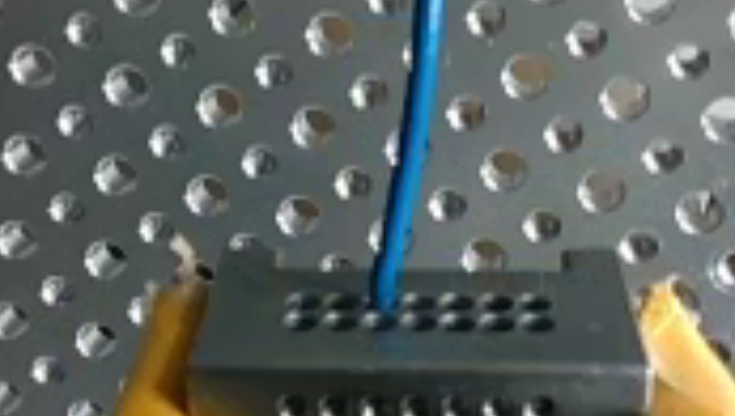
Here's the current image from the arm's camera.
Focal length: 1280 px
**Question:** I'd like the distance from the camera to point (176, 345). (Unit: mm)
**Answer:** 129 millimetres

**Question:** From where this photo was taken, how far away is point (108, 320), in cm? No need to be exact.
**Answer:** 29 centimetres

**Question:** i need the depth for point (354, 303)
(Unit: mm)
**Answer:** 125 millimetres

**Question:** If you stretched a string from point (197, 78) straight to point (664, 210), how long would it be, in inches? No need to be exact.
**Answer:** 4 inches

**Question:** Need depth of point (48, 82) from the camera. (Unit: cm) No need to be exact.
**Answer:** 27 centimetres

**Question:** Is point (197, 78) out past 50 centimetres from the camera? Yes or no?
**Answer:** no

